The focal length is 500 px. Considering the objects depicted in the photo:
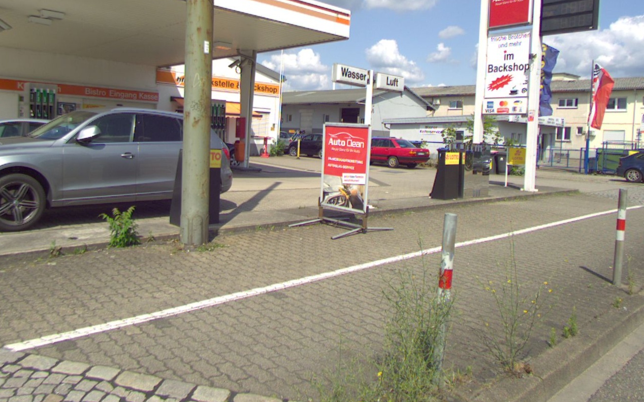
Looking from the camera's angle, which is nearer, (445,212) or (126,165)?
(126,165)

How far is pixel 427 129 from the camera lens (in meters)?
36.3

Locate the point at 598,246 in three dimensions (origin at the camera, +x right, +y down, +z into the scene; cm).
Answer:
(370, 57, 735)

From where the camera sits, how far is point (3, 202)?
6023 mm

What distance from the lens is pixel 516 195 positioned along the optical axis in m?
12.9

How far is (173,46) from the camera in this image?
695 inches

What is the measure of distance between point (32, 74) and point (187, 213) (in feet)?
57.5

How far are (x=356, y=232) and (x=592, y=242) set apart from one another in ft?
11.0

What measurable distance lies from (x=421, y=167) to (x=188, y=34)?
69.1 ft

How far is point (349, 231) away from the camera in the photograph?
7.02 m

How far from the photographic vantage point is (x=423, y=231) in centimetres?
774

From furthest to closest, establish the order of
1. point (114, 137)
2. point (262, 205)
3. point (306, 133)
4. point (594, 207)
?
point (306, 133) → point (594, 207) → point (262, 205) → point (114, 137)

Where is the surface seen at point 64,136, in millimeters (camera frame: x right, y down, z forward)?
(-3519, -840, 6529)

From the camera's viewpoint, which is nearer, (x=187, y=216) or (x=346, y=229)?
(x=187, y=216)

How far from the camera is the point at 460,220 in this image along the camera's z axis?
9030mm

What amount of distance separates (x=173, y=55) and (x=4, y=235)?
15.9 m

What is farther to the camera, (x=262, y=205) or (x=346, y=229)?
(x=262, y=205)

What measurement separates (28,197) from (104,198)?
1007 millimetres

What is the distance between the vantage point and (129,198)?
717 centimetres

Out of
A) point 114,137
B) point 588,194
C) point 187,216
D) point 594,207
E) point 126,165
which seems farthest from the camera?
point 588,194

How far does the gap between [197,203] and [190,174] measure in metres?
0.33

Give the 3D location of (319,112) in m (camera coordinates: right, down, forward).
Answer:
(-0.37, -10.12, 59.96)

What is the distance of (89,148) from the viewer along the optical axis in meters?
6.66
